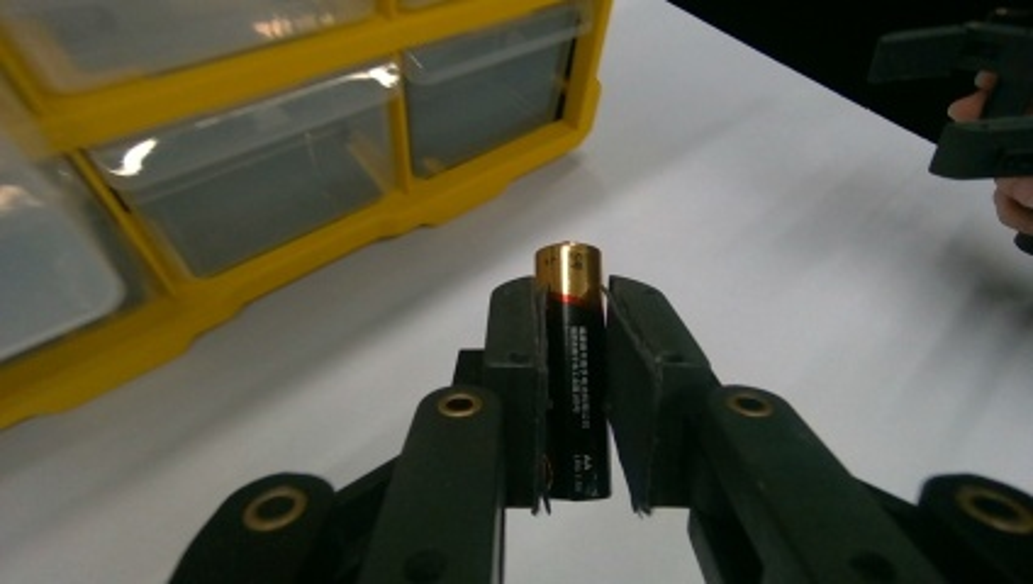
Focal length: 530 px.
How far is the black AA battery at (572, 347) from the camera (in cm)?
10.1
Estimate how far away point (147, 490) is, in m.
0.209
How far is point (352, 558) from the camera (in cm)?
6.1
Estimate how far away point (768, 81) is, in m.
0.444
